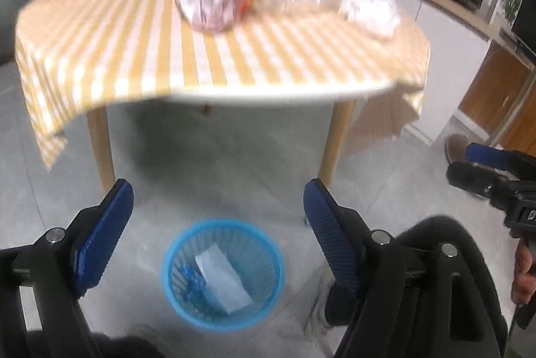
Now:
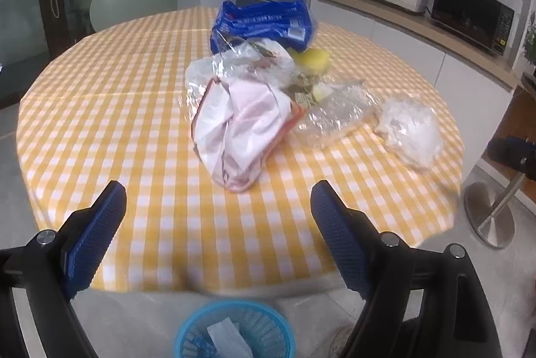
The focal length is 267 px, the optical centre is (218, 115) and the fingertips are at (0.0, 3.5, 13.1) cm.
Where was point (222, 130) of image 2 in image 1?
out of view
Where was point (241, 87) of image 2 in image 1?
out of view
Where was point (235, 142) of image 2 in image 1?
out of view
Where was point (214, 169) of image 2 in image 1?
[194, 13]
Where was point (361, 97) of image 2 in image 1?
out of view
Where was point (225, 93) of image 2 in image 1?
out of view
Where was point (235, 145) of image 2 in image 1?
out of view
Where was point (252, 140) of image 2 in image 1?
out of view
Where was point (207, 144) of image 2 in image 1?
out of view
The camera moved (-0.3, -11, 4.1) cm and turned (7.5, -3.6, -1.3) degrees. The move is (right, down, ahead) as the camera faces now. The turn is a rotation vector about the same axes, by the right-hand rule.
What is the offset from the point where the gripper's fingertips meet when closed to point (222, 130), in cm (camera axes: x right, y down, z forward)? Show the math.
In image 1: out of view, so can't triangulate
Depth by eye ≈ 21.3 cm
Right of the camera = (x - centre x) · depth / focal length = (222 - 218) · 21.3 / 267 = 0.3 cm
Down from the camera = (y - centre y) · depth / focal length = (130 - 115) · 21.3 / 267 = 1.2 cm
From the fingertips = (right, down, depth) - fingertips = (0.3, 1.2, 21.3) - (0.0, 3.5, 13.1) = (0.3, -2.3, 8.2) cm
If I closed now, would that point be between the fingertips? no
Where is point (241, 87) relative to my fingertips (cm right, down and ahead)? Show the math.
In image 1: out of view, so can't triangulate
Depth by eye ≈ 19.8 cm
Right of the camera = (x - centre x) · depth / focal length = (241 - 218) · 19.8 / 267 = 1.7 cm
Down from the camera = (y - centre y) · depth / focal length = (87 - 115) · 19.8 / 267 = -2.1 cm
From the fingertips = (right, down, depth) - fingertips = (1.7, -2.1, 19.8) - (0.0, 3.5, 13.1) = (1.7, -5.6, 6.7) cm
If I closed now, would that point be between the fingertips? no
